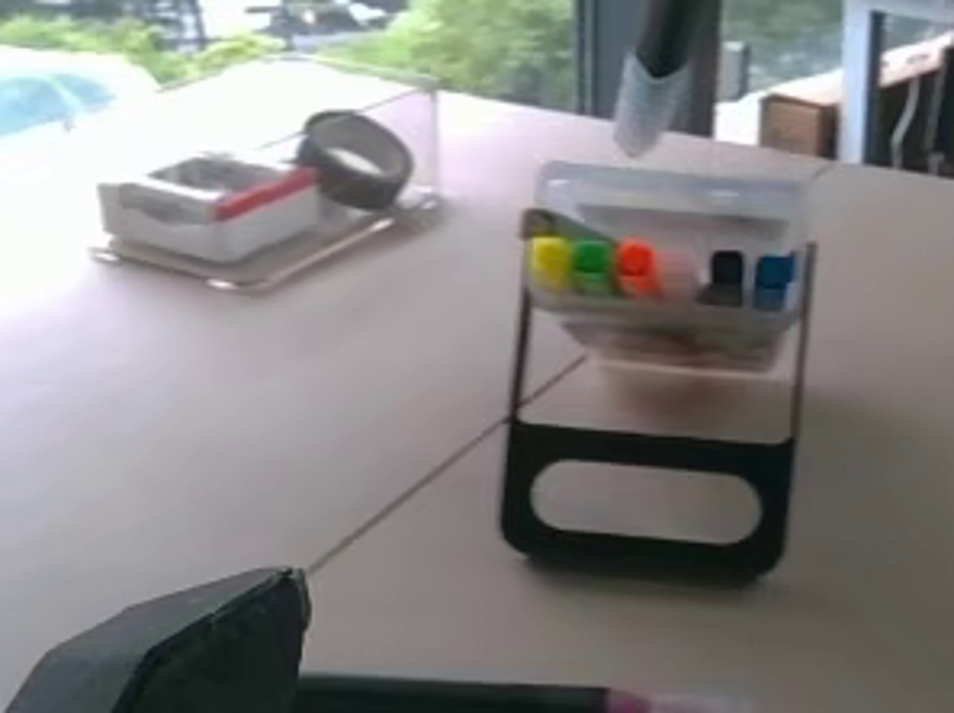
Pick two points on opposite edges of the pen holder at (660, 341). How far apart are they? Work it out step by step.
True size: about 10.4 cm
Endpoints: (638, 572), (676, 175)
Size in the image = sqrt((676 - 638)^2 + (572 - 175)^2) = 399 px
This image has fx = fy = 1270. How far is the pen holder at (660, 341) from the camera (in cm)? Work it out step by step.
Distance from the camera = focal length * true size / size in the image = 1270 * 10.4 / 399 = 33.1 cm
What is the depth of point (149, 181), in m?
0.513
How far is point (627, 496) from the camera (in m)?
0.361
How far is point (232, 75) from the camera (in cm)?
75.4
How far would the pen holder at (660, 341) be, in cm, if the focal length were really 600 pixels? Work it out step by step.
Distance from the camera = focal length * true size / size in the image = 600 * 10.4 / 399 = 15.6 cm
